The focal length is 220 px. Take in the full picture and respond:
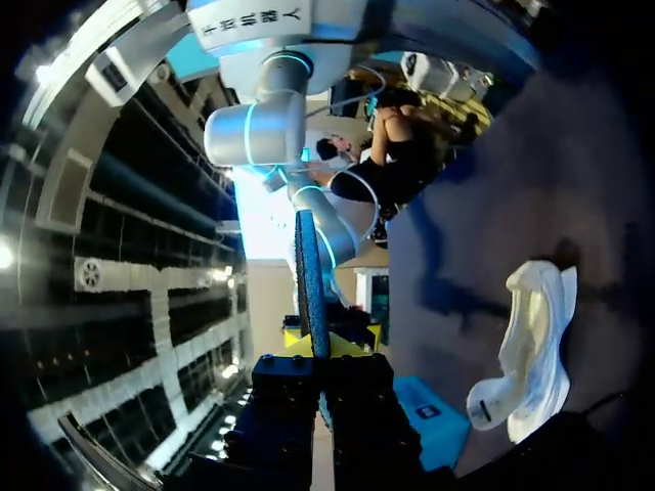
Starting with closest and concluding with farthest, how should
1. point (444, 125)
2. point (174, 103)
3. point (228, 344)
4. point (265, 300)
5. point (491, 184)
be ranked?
point (491, 184) → point (444, 125) → point (265, 300) → point (174, 103) → point (228, 344)

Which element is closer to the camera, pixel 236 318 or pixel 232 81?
pixel 232 81

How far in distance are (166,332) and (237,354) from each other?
13.173ft

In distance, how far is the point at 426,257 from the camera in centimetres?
63.8

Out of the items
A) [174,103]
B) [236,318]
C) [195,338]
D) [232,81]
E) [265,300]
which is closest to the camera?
[232,81]

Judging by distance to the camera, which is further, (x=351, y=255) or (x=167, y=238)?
(x=167, y=238)

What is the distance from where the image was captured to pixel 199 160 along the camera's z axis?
5505 millimetres

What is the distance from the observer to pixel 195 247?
19.101 feet

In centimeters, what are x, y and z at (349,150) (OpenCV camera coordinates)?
(18.2, -75.7, 152.1)

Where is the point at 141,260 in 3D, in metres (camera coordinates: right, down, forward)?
(-4.241, 0.231, 3.659)

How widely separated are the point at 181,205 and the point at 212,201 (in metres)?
1.494

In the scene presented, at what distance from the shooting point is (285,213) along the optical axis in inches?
72.15

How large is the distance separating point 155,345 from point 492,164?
6.186 meters

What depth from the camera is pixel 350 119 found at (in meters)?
2.312

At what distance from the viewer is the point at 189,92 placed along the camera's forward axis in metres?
4.154

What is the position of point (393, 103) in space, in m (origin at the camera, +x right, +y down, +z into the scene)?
(0.691, -1.492, 1.759)

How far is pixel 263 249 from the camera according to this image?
2005 mm

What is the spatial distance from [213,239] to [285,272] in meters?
5.510

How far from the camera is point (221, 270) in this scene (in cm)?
717.5

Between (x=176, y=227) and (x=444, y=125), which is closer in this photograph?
(x=444, y=125)

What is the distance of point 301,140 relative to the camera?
0.333 metres

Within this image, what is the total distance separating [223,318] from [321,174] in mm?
7385

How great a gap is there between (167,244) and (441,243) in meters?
6.014
